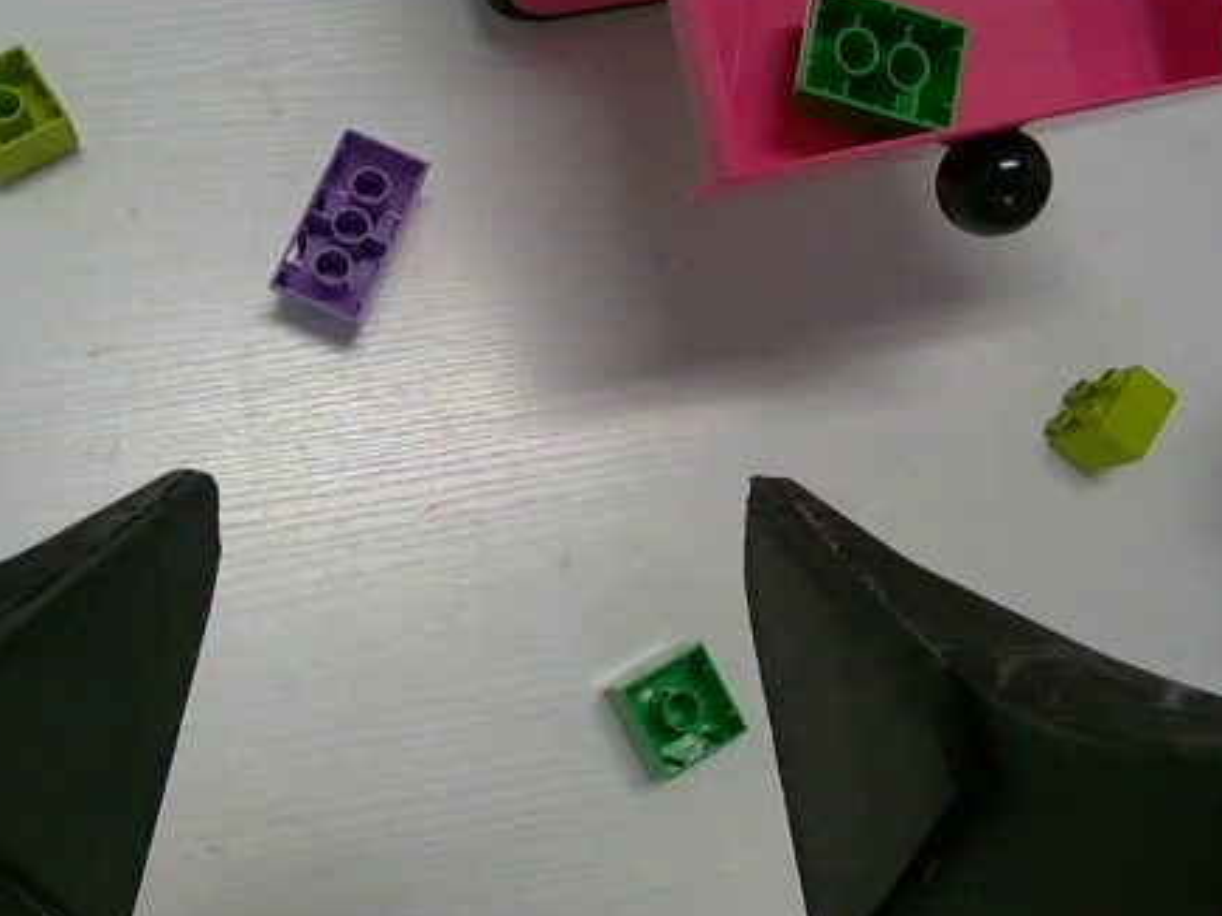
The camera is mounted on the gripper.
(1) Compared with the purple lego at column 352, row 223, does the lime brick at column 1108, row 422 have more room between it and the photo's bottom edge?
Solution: no
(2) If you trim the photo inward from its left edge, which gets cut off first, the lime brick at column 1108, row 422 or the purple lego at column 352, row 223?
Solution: the purple lego
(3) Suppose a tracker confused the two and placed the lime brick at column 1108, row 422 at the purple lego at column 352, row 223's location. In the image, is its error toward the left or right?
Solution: left
